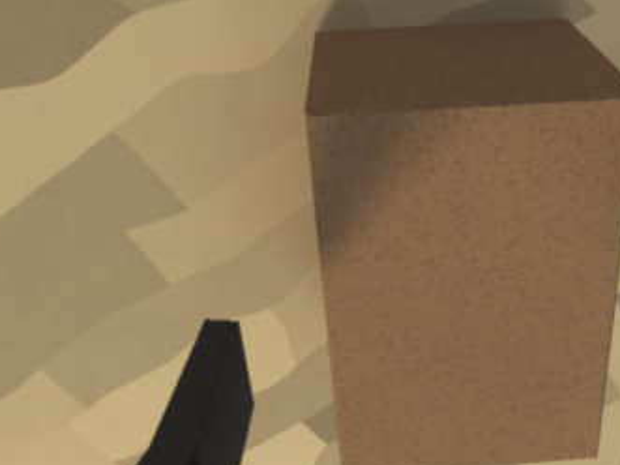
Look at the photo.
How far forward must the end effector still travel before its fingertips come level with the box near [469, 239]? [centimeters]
2.0 centimeters.
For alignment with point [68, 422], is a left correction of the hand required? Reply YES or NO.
YES.
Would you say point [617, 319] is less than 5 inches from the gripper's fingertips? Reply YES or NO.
YES.
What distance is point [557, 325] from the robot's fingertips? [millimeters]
26 millimeters.
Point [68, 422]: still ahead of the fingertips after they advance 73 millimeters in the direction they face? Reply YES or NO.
NO.
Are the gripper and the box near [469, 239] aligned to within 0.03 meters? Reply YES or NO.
YES.
